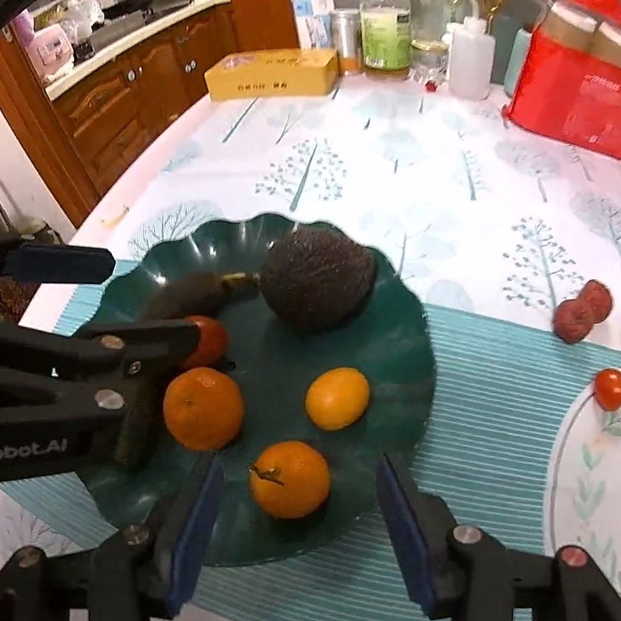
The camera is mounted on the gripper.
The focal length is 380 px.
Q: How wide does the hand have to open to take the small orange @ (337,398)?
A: 3.6 centimeters
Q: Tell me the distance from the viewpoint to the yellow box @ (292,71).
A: 40.4 centimeters
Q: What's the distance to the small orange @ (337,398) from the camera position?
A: 19.6 centimeters
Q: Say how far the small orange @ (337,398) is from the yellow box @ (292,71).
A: 45.9 centimeters
